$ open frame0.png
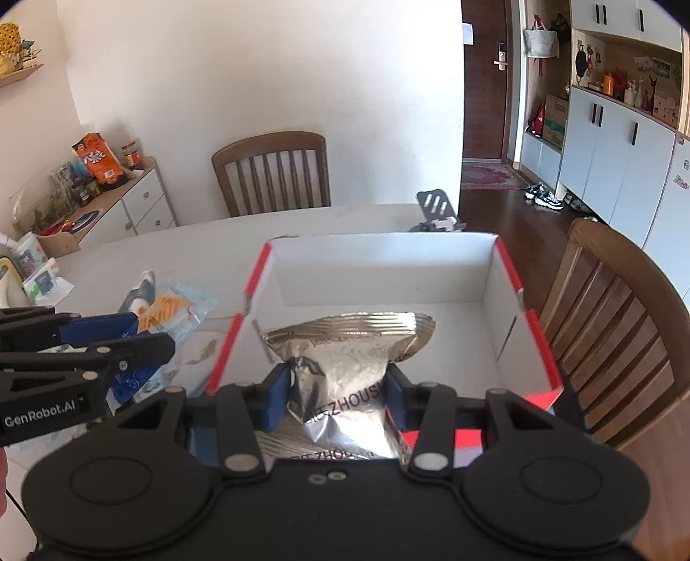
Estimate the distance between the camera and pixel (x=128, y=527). about 3 centimetres
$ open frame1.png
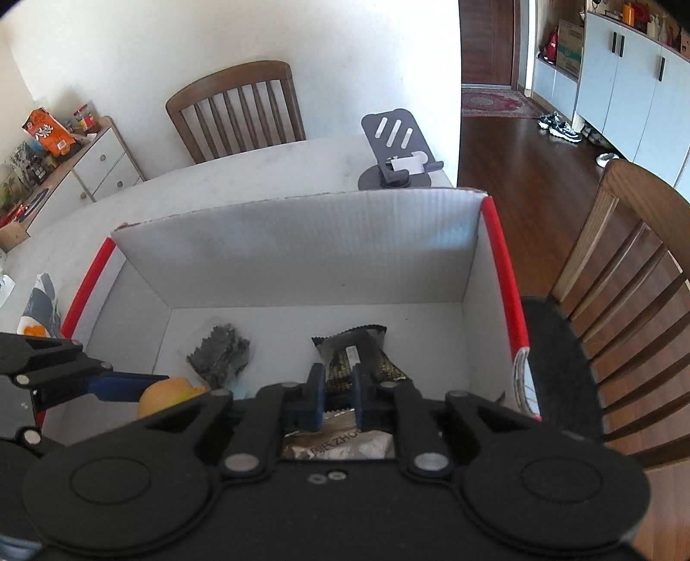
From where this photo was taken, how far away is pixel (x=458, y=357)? about 22 centimetres
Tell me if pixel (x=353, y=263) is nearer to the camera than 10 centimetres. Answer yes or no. no
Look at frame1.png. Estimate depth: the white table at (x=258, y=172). about 41 centimetres
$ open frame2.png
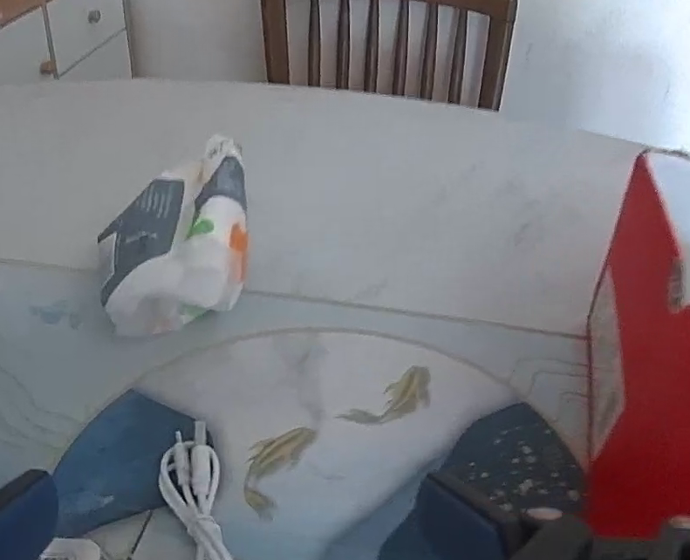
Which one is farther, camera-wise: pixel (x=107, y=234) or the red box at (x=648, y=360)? pixel (x=107, y=234)
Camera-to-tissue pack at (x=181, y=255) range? about 28 centimetres
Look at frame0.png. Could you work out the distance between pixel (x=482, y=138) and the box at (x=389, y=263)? about 292 centimetres
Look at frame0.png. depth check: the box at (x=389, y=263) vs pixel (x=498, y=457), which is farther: the box at (x=389, y=263)
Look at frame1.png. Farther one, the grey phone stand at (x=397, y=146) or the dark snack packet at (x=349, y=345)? the grey phone stand
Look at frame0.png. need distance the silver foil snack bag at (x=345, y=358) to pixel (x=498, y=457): about 9 centimetres
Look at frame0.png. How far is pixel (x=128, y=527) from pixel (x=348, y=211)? about 63 centimetres
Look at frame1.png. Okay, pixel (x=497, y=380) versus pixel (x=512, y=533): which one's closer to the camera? pixel (x=512, y=533)
